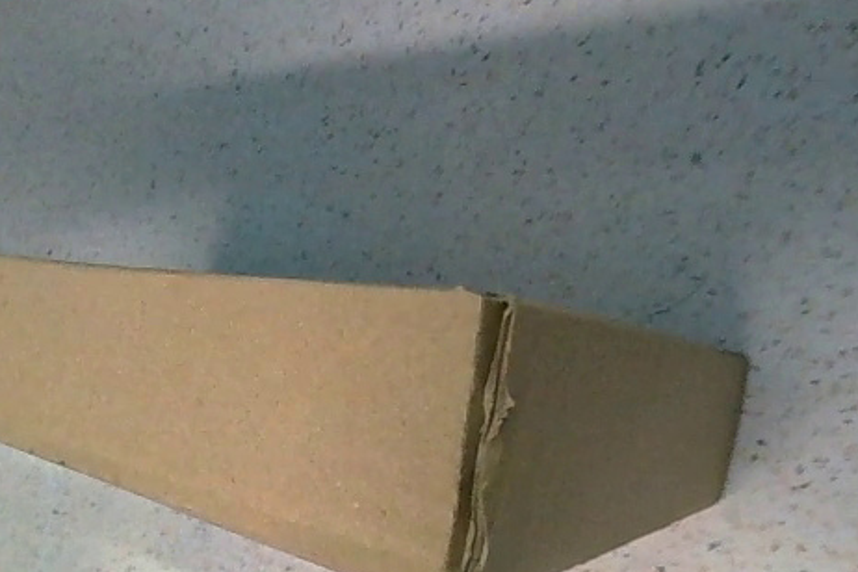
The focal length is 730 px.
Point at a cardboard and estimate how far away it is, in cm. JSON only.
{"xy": [444, 444], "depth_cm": 11.3}
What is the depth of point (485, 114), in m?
0.30
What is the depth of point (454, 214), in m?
0.31
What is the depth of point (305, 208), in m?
0.36
